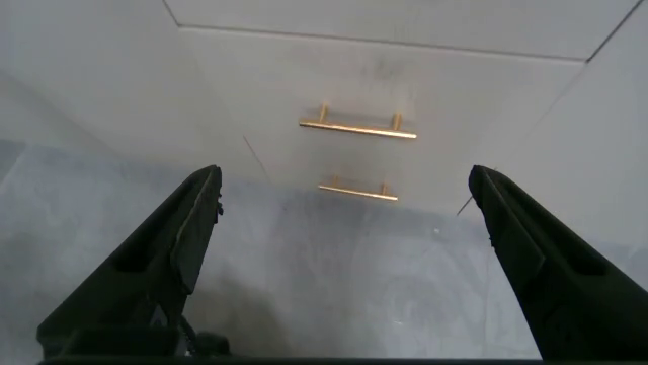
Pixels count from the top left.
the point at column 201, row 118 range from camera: 0.56 meters
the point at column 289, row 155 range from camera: 0.61 meters
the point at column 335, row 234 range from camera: 0.83 meters
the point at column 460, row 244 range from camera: 0.79 meters
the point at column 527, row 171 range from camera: 0.49 meters
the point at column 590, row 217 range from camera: 0.58 meters
